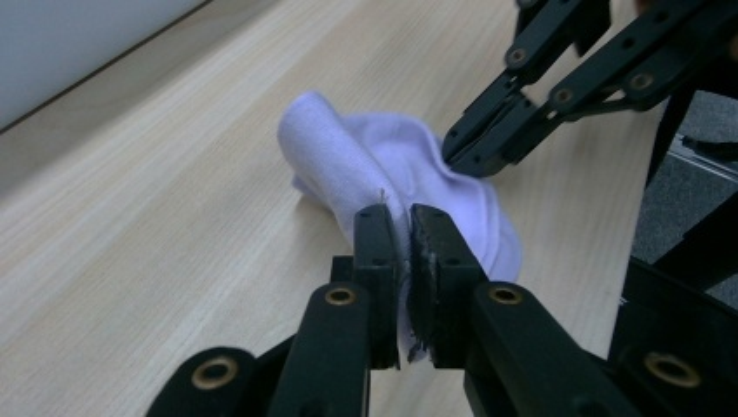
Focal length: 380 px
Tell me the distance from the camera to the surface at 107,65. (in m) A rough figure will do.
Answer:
0.19
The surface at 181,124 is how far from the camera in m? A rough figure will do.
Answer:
0.18
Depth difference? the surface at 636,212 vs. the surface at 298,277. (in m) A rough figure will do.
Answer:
0.03
